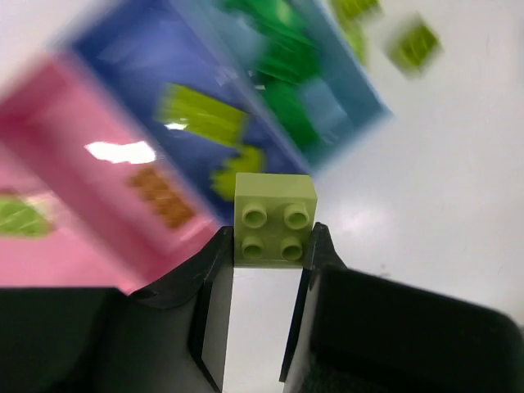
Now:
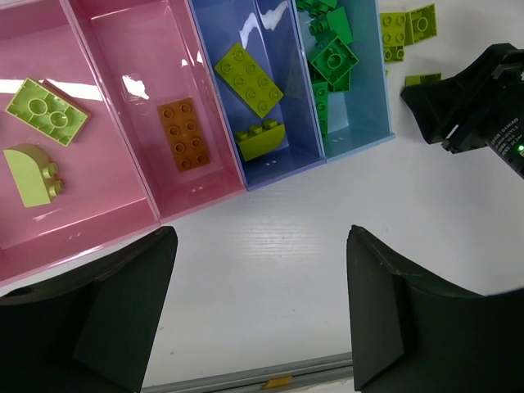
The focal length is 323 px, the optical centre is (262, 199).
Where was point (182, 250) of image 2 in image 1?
hidden
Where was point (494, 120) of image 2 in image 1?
out of view
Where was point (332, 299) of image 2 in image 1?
hidden
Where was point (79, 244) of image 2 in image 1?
hidden
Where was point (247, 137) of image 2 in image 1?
[220, 174]
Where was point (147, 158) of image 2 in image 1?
[135, 230]
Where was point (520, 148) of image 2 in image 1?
out of view
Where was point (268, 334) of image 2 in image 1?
hidden
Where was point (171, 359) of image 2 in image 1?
out of view
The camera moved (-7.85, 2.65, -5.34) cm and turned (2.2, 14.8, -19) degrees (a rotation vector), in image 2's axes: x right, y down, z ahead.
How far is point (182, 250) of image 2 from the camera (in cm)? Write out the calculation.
Same point in image 1: hidden, so can't triangulate
Estimated depth ≈ 34.6 cm
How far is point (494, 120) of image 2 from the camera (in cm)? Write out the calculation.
Same point in image 1: out of view, so can't triangulate
Estimated depth ≈ 27.1 cm
